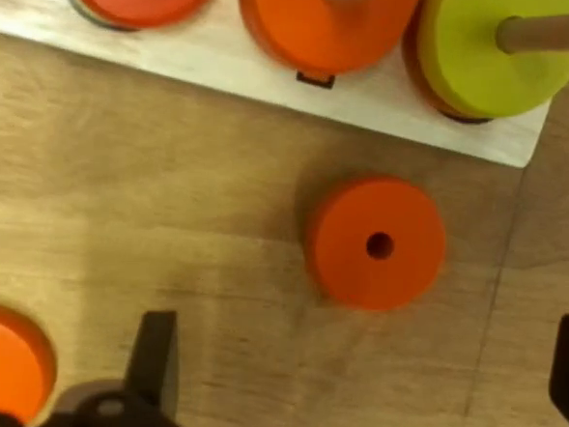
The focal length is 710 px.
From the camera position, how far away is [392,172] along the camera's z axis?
19.6cm

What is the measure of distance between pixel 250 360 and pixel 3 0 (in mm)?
113

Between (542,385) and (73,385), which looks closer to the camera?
(73,385)

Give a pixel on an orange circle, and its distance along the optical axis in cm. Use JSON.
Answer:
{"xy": [378, 221], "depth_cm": 18.6}

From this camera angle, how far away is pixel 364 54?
0.16 metres

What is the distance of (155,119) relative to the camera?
182 millimetres

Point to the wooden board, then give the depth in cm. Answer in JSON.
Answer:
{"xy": [213, 60], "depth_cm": 16.9}

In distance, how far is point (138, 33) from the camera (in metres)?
0.17

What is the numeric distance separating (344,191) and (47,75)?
80mm

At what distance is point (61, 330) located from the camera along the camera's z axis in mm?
188

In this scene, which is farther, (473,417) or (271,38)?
(473,417)

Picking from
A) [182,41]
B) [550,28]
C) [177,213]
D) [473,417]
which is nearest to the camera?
[550,28]

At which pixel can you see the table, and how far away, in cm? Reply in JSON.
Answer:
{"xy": [117, 183], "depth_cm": 18.3}

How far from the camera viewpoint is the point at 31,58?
17.4 centimetres

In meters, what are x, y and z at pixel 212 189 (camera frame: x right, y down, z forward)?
(-0.020, -0.006, 0.188)

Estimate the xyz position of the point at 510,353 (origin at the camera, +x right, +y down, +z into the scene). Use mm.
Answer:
(66, 42, 213)

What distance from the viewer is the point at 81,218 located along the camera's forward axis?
183 mm

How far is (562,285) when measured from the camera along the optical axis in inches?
8.33

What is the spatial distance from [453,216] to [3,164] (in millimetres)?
122
